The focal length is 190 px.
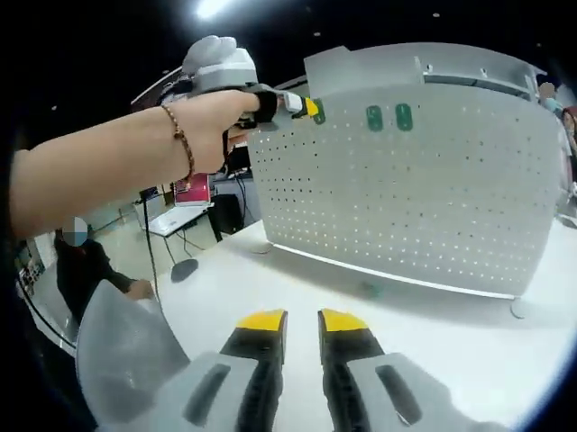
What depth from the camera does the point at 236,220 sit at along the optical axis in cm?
275.6

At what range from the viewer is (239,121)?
0.633 ft

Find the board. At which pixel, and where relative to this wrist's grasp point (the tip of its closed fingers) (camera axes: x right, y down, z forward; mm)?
(433, 198), offset (207, -92, 127)

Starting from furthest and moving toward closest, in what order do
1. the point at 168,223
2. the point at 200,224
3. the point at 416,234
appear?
the point at 200,224 > the point at 168,223 > the point at 416,234

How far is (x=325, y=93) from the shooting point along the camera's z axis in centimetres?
248.1

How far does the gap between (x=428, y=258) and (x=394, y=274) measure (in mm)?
86

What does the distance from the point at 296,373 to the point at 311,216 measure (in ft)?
1.06

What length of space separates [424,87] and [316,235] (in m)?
0.38

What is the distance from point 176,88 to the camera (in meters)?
0.13

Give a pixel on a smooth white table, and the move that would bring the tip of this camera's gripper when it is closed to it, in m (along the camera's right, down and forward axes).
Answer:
(271, 278), offset (-0.077, 0.081, 0.304)

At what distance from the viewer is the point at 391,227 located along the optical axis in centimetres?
32.3

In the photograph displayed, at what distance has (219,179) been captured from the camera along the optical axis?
310.1 cm

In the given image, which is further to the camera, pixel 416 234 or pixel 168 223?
pixel 168 223

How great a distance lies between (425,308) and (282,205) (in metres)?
0.40

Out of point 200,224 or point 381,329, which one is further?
point 200,224

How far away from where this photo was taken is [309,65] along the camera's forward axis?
2360mm

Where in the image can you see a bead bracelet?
(181, 139)

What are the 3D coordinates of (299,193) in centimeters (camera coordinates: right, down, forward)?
(0.0, -6.3, 43.0)

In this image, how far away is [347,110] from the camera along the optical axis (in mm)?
286

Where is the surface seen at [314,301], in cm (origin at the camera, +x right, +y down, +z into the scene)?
(2.8, 15.6, 34.8)
